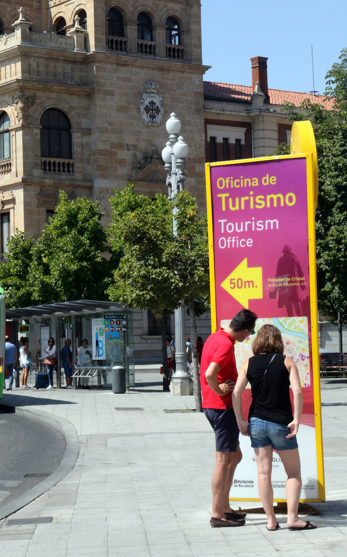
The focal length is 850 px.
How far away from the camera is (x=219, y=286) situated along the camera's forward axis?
7.94 m

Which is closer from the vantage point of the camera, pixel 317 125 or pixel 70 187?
pixel 317 125

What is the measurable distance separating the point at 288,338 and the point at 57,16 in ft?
131

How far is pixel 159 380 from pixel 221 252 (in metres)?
23.2

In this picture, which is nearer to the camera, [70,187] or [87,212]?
[87,212]

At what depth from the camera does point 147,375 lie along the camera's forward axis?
113ft

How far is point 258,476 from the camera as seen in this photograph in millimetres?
6895

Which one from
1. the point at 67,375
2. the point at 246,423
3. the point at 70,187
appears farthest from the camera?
the point at 70,187

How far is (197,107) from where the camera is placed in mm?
43656

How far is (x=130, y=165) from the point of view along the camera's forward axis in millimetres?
41000

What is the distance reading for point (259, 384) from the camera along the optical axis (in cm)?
678

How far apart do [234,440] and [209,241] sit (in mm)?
1982

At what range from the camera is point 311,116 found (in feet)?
110

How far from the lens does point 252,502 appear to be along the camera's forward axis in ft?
25.9

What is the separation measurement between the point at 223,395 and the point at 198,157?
37.2 meters

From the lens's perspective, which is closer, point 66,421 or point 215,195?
point 215,195

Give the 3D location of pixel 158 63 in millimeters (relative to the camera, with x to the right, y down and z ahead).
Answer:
(-725, -10689, 42094)

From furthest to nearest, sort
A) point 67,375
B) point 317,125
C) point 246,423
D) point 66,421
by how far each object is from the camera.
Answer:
point 317,125 → point 67,375 → point 66,421 → point 246,423

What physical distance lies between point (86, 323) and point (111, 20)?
67.7ft

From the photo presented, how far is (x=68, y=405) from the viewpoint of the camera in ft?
64.6

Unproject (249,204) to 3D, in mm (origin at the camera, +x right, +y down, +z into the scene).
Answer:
(709, -692, 7883)

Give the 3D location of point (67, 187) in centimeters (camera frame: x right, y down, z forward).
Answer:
(-494, -426, 3966)

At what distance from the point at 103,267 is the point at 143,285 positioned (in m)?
15.8
